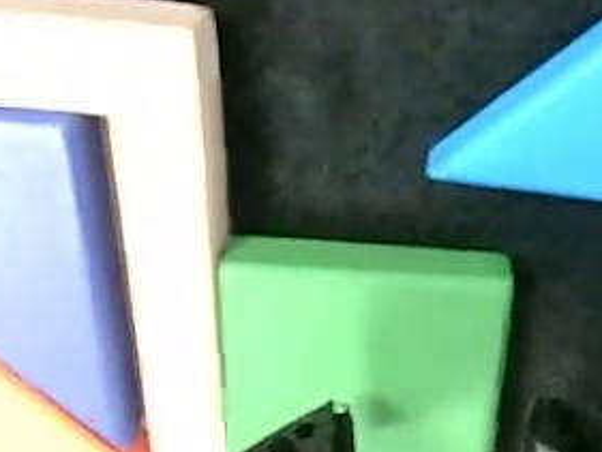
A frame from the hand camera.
Depth of the spot at pixel (348, 354) from the viewer?
A) 6.8 centimeters
B) 12.6 centimeters
B) 12.6 centimeters
the camera and the spot at pixel (431, 73) more than 20 centimeters apart?
A) No
B) Yes
A) No
What is the distance between the camera and the spot at pixel (506, 99)?
A) 11.1 centimeters
B) 21.3 centimeters
A) 11.1 centimeters
Estimate how far the spot at pixel (431, 73) lies from the spot at pixel (71, 219) in the physical scene.
A) 4.7 centimeters
B) 7.8 centimeters
C) 2.8 centimeters
A) 4.7 centimeters
camera to the spot at pixel (384, 39) distance pls
A) 22.5 centimeters
B) 5.5 centimeters
C) 45.3 centimeters
D) 11.2 centimeters
D) 11.2 centimeters
Work out how far the spot at pixel (238, 18) is from the camera's viewpoint.
A) 11.4 centimeters
B) 23.6 centimeters
C) 48.9 centimeters
D) 101.5 centimeters
A) 11.4 centimeters
